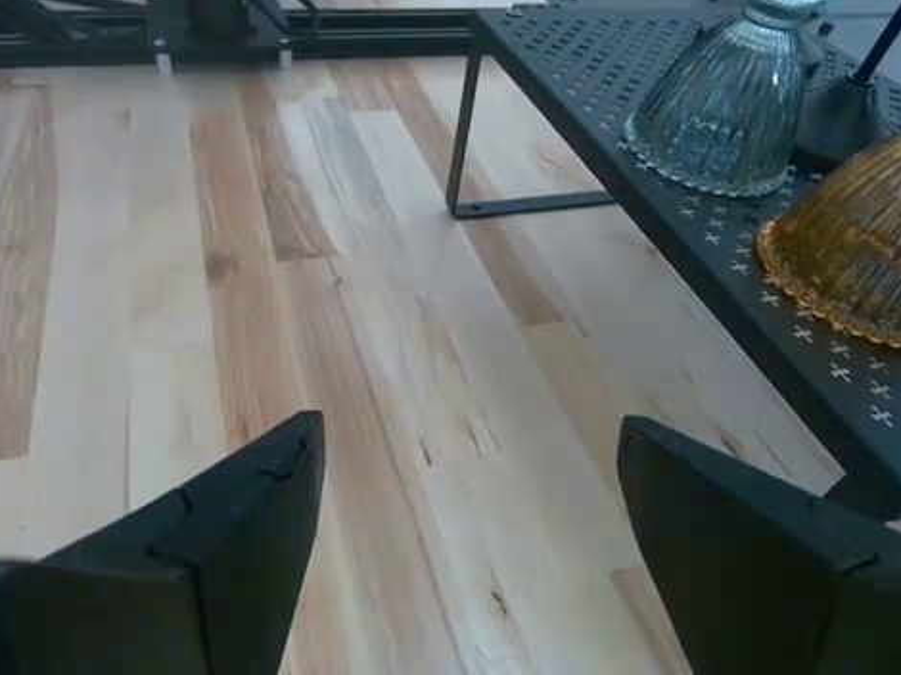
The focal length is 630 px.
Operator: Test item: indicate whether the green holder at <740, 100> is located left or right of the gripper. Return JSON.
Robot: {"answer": "right"}
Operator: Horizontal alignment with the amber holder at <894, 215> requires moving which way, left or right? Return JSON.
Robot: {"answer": "right"}
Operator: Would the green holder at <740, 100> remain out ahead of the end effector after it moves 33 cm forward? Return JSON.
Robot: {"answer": false}
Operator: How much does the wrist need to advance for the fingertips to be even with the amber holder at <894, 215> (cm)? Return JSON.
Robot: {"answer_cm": 9}
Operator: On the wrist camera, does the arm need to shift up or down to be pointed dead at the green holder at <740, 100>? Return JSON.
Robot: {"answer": "up"}
